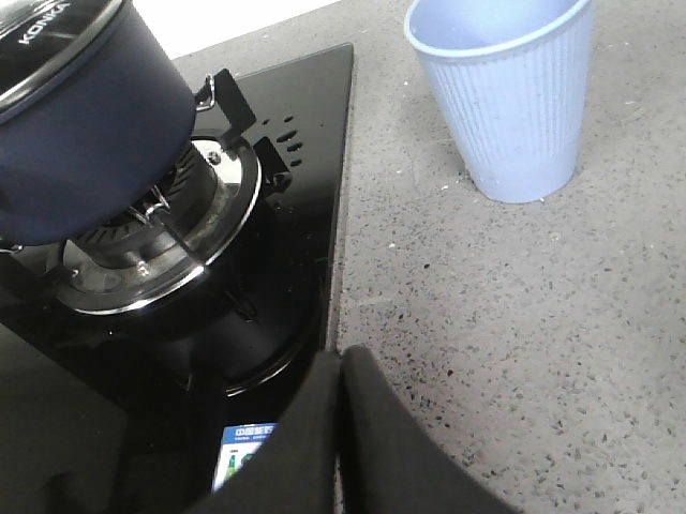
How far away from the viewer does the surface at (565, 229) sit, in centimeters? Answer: 26.8 cm
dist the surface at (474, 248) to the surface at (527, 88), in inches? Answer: 3.6 in
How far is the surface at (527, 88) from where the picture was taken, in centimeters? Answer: 22.2 cm
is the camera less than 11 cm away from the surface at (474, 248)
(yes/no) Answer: No
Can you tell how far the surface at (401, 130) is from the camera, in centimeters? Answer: 37.2 cm
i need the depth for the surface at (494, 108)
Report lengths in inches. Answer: 9.2 in
